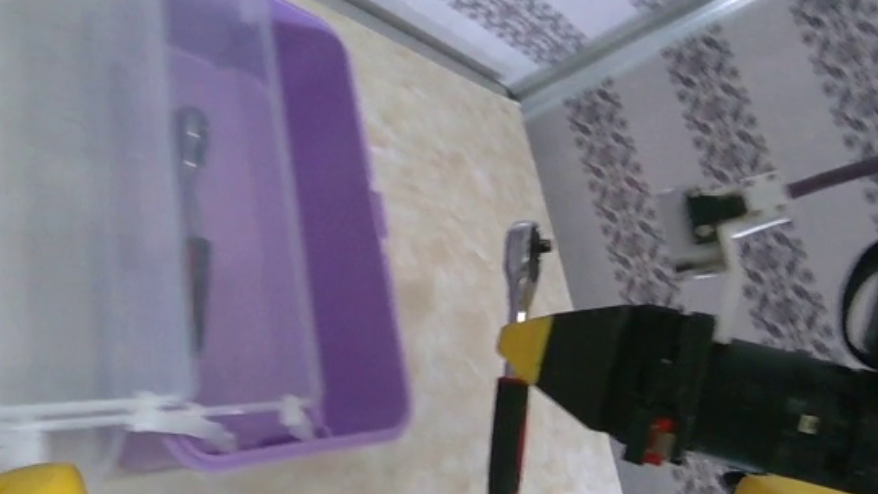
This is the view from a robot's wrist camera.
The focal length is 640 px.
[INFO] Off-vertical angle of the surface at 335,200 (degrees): 3
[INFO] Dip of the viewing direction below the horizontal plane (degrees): 32
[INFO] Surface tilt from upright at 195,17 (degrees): 6
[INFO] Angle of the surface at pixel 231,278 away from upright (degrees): 90
